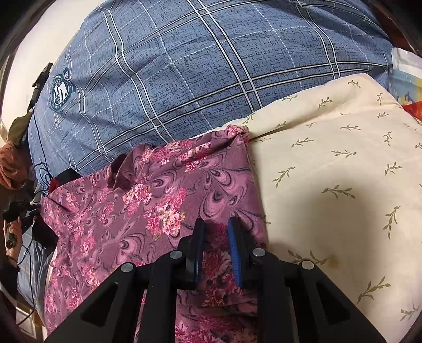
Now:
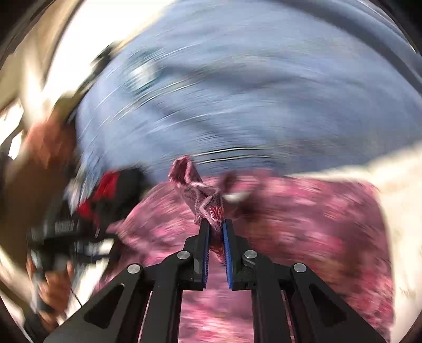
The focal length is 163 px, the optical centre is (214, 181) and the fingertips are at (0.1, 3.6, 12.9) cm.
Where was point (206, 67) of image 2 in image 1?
[96, 75]
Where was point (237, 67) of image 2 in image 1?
[115, 66]
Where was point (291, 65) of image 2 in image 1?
[151, 49]
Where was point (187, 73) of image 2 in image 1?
[85, 83]
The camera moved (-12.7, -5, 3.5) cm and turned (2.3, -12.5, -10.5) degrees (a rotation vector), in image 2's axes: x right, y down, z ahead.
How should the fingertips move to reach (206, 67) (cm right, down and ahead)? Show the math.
In image 1: (96, 75)
Lens distortion: too large to triangulate
Estimated depth ≈ 21.4 cm
Right of the camera ≈ -1.3 cm
Down from the camera ≈ -18.1 cm
From the fingertips = (right, down, depth) - fingertips = (-1.3, -18.1, 21.4) - (0.1, 3.6, 12.9) = (-1.4, -21.7, 8.5) cm
Between the fingers? no
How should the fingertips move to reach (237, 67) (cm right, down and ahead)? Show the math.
In image 1: (115, 66)
Lens distortion: too large to triangulate
Estimated depth ≈ 19.5 cm
Right of the camera ≈ 3.4 cm
Down from the camera ≈ -16.7 cm
From the fingertips = (right, down, depth) - fingertips = (3.4, -16.7, 19.5) - (0.1, 3.6, 12.9) = (3.3, -20.3, 6.6) cm
Between the fingers? no
